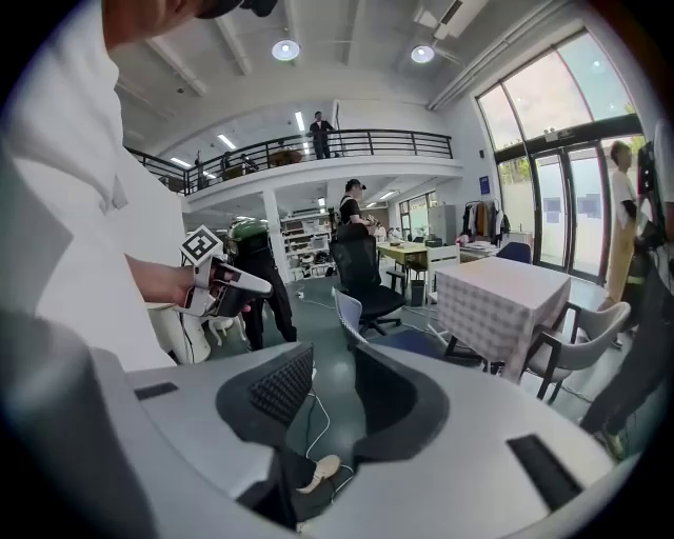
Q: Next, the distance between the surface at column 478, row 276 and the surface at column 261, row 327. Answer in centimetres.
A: 203 centimeters
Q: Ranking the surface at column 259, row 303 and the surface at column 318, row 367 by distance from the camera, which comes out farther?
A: The surface at column 259, row 303
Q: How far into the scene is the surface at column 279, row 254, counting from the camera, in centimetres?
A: 365 centimeters
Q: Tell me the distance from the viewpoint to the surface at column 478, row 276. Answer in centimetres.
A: 76 centimeters
